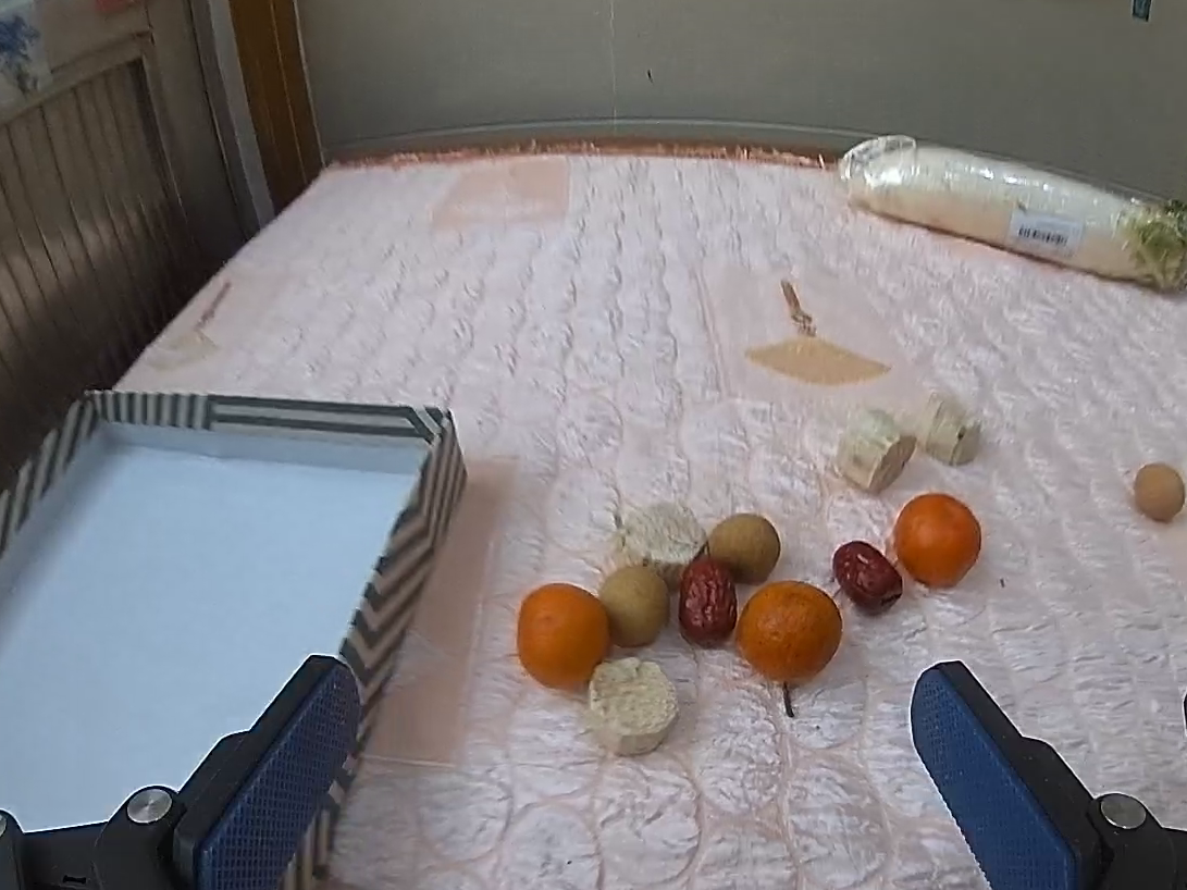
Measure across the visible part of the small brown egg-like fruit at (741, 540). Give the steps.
Actual span ≈ 2.4 cm
Endpoints: (721, 522), (772, 568)
Apparent span = √((772 − 721)² + (568 − 522)²) = 69 px
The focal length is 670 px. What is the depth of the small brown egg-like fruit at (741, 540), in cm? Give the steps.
Depth = focal length × actual span ÷ apparent span = 670 × 2.4 ÷ 69 = 23.3 cm
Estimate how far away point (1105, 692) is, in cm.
19.4
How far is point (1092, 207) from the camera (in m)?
0.391
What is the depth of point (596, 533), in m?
0.253
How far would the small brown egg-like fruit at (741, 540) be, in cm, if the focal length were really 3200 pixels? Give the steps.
Depth = focal length × actual span ÷ apparent span = 3200 × 2.4 ÷ 69 = 111.3 cm
